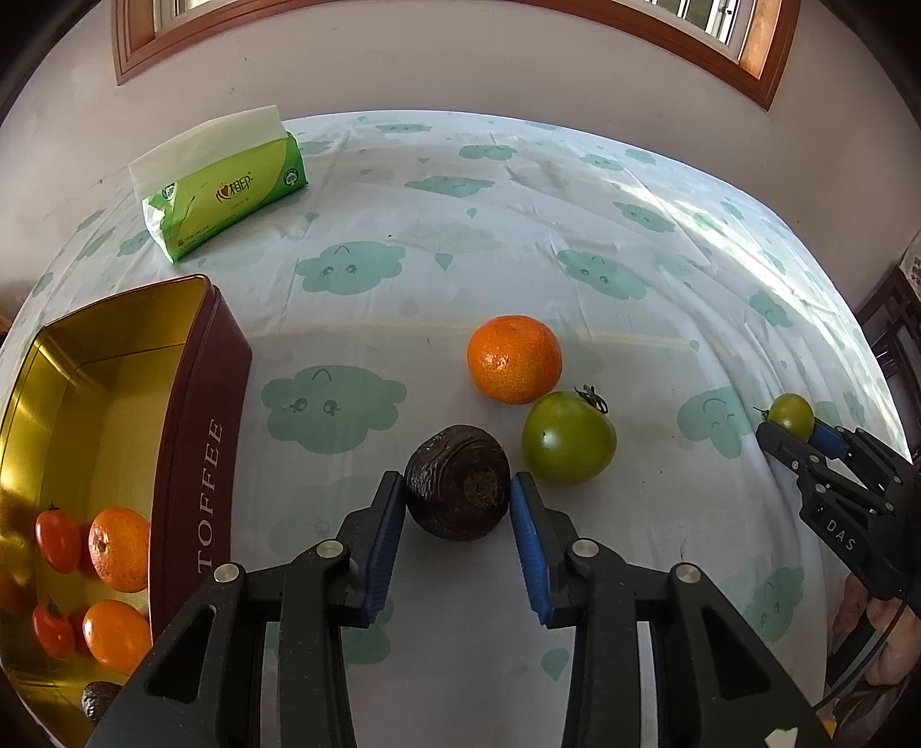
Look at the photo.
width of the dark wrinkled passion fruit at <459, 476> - 35mm
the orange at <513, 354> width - 40mm
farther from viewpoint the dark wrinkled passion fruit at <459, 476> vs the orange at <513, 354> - the orange
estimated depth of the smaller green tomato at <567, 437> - 121mm
